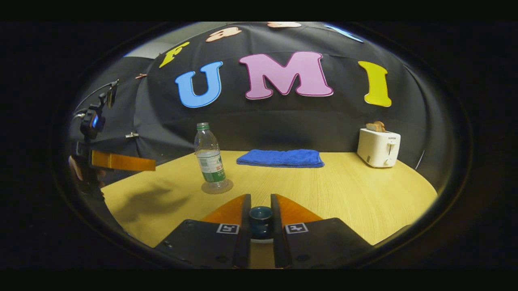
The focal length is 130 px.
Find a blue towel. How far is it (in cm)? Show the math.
Pixel: (297, 158)
Edges: (238, 158), (320, 158)
Apparent size = 320 - 238 = 82 px
Real size ≈ 35.4 cm
Distance = focal length * real size / apparent size = 130 * 35.4 / 82 = 56.1 cm
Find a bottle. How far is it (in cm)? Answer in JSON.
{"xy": [216, 185], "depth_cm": 34.6}
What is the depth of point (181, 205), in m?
0.262
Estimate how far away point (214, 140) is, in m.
0.326
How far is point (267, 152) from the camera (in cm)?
64.1
